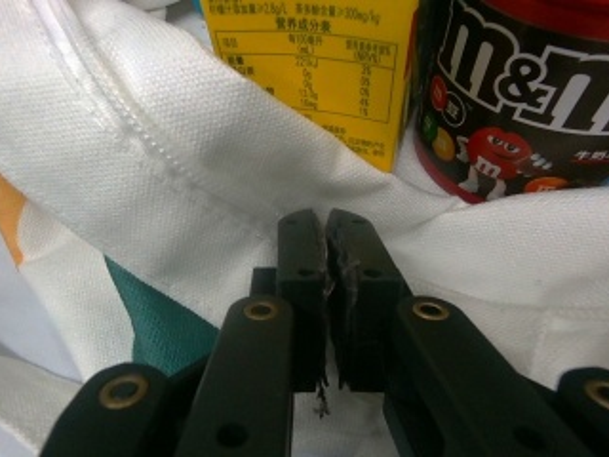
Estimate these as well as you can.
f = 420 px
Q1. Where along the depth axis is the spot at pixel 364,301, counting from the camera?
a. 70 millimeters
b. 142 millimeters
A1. a

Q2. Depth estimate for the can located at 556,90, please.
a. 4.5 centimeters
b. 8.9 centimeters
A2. b

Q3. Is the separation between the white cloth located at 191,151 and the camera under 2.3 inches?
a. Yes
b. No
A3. b

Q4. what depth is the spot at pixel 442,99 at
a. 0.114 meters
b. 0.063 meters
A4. a

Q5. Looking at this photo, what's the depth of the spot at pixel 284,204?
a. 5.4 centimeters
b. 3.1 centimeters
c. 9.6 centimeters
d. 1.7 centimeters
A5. c

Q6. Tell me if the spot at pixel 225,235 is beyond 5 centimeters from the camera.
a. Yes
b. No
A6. a

